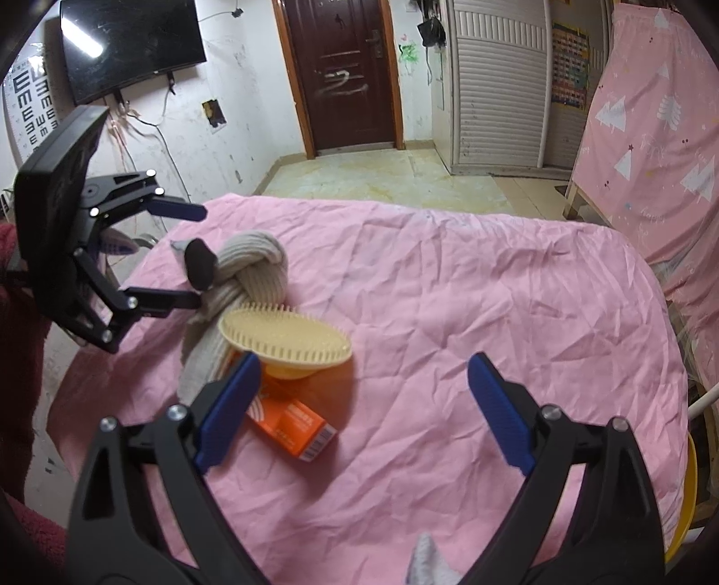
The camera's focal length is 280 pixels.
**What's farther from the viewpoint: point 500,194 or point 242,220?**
The farther one is point 500,194.

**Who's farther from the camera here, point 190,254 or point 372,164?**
The more distant is point 372,164.

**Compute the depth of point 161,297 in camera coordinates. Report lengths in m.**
About 0.14 meters from the camera.

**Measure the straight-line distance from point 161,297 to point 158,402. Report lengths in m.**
Just about 0.08 meters.

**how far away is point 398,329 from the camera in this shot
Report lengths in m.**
Depth: 0.17 meters.

